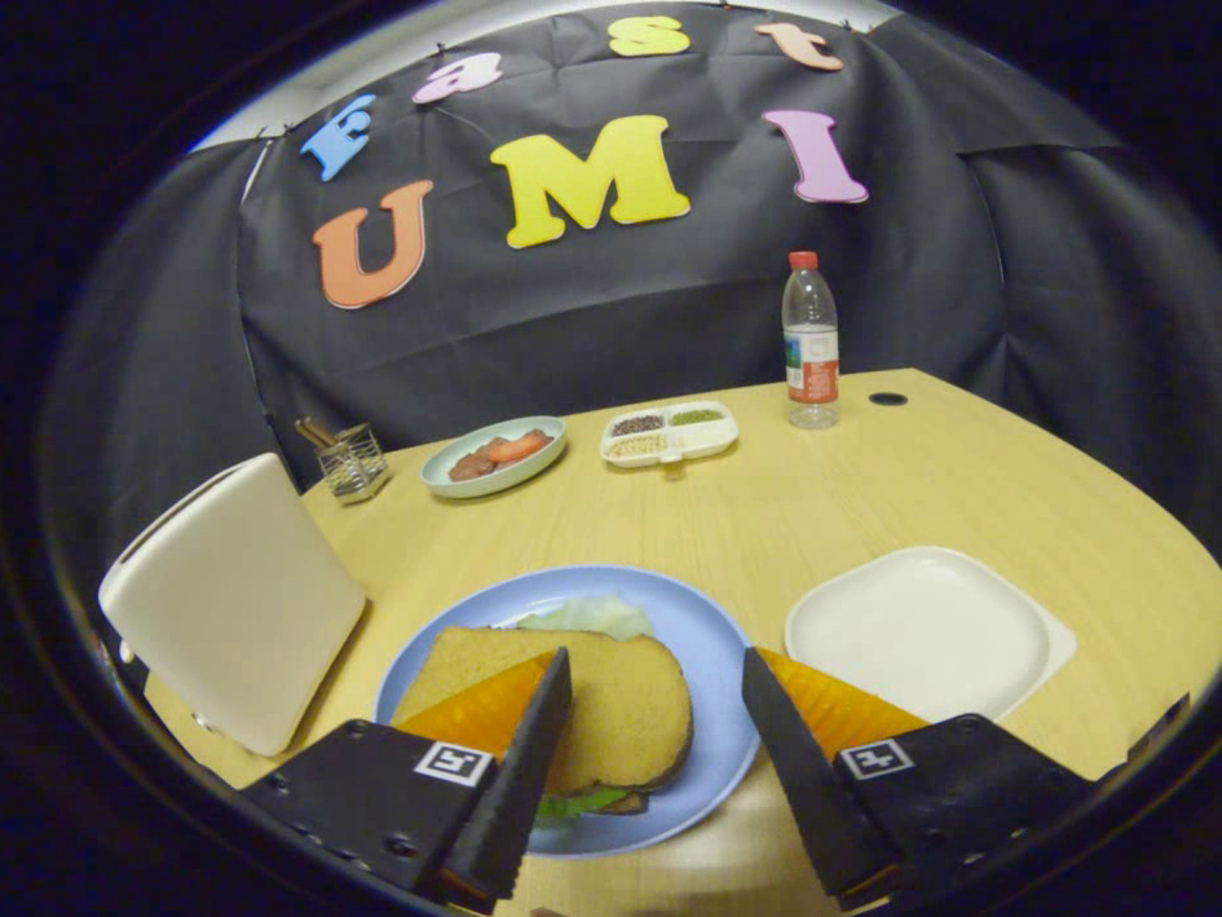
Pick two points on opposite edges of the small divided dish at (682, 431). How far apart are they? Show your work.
Real span ≈ 16.6 cm
Opposite edges: (600, 444), (736, 424)
Apparent span = sqrt((736 - 600)^2 + (444 - 424)^2) = 137 px
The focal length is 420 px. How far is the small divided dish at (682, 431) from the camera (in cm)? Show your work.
Depth = focal length * real span / apparent span = 420 * 16.6 / 137 = 50.9 cm
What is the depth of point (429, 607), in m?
0.269
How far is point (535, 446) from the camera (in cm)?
51.7
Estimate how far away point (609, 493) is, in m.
0.417
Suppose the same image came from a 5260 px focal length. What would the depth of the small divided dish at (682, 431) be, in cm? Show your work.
Depth = focal length * real span / apparent span = 5260 * 16.6 / 137 = 637.3 cm
